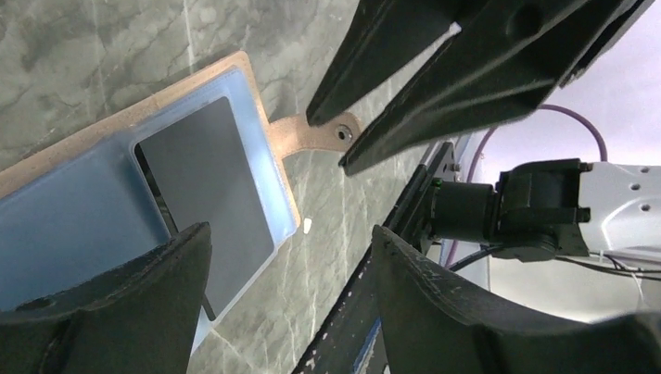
- Please compute the straight-line distance between the point at <79, 160> and the point at <494, 301>. Answer in millimetres.
- About 129 millimeters.
- Is the separation between the point at <494, 301> and the camera under 60 millimeters? (Y/N)
- N.
- Of the point at <444, 67> and the point at <303, 325>, which lies nearer to the camera?
- The point at <444, 67>.
- Next: the point at <79, 160> or the point at <319, 299>, which is closer to the camera?
- The point at <79, 160>.
